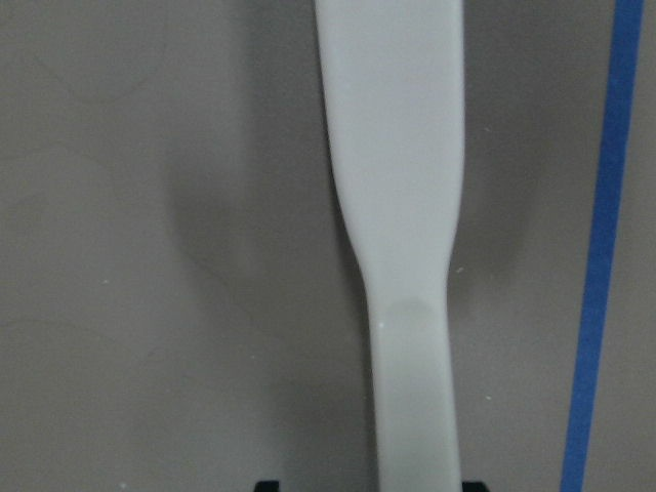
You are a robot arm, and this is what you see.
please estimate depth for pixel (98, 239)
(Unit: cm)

19.9 cm

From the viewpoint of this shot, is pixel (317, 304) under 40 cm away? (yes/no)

yes

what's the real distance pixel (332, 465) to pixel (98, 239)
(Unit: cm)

14.4 cm

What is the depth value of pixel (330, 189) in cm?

18.9 cm

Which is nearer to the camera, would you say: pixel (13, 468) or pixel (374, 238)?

pixel (374, 238)

